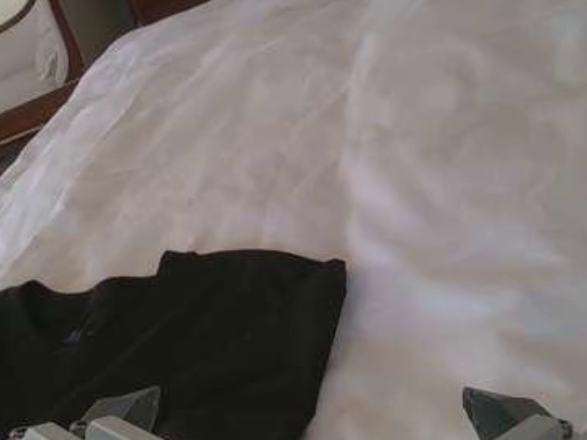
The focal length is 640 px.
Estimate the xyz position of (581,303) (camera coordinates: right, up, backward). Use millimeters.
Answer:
(157, -46, -349)

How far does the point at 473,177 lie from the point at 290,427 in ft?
0.767

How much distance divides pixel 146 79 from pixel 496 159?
747 mm

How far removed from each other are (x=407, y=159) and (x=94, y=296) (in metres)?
0.291

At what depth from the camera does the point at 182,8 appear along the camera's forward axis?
2936 millimetres

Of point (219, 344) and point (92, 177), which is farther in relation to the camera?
point (92, 177)

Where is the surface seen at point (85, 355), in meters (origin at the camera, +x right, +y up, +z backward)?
(-0.163, -0.107, -0.493)

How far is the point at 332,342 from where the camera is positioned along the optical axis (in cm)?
41.8

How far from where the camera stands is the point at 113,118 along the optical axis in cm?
97.9

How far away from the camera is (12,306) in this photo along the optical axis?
57.2 cm

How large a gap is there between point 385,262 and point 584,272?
5.30 inches

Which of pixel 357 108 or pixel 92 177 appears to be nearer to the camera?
pixel 357 108

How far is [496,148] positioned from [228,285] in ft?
0.761

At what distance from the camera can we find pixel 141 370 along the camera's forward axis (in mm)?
451

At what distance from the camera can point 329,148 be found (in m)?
0.613

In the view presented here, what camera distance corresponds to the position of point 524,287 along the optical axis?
37.7 cm

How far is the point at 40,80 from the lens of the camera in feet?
10.305

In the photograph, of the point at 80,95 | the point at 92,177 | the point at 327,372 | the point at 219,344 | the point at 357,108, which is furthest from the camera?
the point at 80,95

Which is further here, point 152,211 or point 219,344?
point 152,211

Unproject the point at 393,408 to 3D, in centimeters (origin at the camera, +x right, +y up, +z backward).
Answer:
(5.5, -10.5, -35.1)

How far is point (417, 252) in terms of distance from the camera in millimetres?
446

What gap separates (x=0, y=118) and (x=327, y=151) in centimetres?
136.9

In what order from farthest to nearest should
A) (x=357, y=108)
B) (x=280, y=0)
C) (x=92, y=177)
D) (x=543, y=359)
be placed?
(x=280, y=0)
(x=92, y=177)
(x=357, y=108)
(x=543, y=359)
